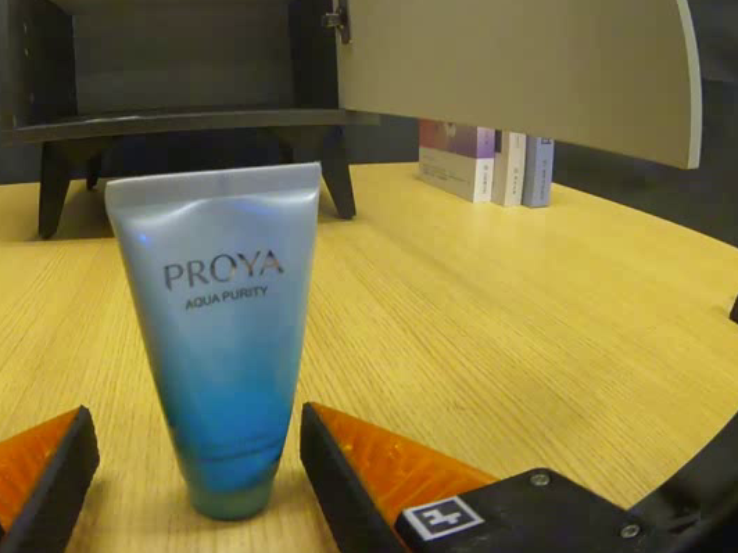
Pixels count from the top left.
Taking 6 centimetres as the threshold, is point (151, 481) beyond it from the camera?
yep

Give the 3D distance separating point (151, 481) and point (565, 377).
It's about 22.0 centimetres.

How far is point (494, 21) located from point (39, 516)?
~30.1 centimetres

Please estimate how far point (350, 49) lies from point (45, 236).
Just about 38.2 centimetres.

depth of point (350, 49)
Somewhere near 37.4 centimetres.

